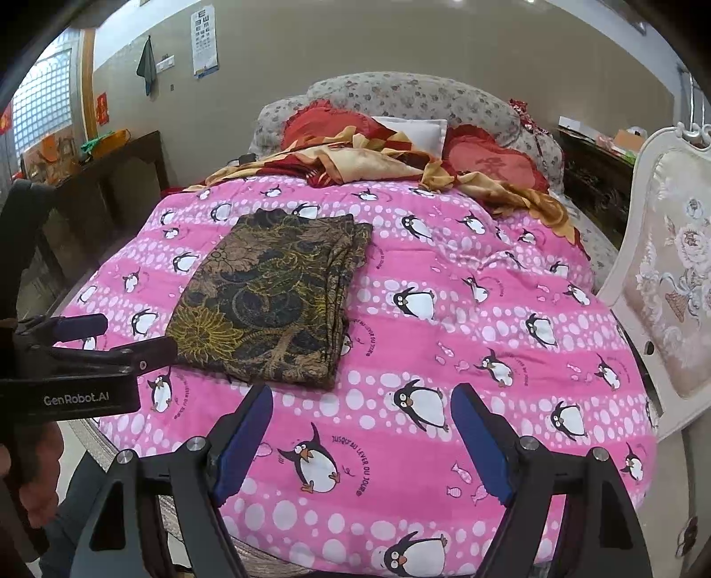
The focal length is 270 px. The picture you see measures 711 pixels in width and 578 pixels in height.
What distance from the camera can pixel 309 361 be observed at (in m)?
0.256

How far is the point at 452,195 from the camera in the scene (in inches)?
19.09

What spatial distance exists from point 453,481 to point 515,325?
0.740 ft

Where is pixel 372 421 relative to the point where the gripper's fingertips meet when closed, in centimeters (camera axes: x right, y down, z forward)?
(1.2, 5.7, 9.9)

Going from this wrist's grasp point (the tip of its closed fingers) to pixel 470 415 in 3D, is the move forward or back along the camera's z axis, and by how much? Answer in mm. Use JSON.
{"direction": "back", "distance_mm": 39}

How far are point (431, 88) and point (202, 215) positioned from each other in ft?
3.127

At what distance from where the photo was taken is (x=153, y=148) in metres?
1.188

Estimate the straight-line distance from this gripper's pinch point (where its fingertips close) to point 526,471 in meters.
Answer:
0.086

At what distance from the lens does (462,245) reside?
1.339 ft

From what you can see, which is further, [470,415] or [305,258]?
[305,258]

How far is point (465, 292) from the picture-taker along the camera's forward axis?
0.358 meters

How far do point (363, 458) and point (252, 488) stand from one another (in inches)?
3.79

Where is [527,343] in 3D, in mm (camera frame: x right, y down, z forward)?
(221, 37, 307)

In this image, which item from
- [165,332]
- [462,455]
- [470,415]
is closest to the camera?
[470,415]

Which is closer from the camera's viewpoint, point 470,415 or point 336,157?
point 470,415

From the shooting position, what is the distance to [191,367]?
0.872 ft

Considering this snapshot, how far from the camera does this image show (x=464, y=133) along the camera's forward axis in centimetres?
82.6

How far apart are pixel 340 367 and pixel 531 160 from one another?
1.055 meters

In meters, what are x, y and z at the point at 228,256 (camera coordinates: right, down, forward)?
(-0.188, -0.086, 0.362)

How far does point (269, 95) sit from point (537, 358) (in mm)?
1576

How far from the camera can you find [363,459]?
0.202m

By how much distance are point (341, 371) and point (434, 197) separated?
0.371 m

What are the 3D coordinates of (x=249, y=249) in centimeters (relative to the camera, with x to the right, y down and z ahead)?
(-15.9, -9.6, 37.1)

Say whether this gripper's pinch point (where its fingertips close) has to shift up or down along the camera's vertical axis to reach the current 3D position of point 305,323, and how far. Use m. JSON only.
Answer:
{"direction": "up", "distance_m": 0.027}

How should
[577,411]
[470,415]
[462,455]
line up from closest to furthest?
[470,415]
[462,455]
[577,411]

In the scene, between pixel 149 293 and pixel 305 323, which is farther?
pixel 149 293

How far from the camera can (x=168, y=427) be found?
212 mm
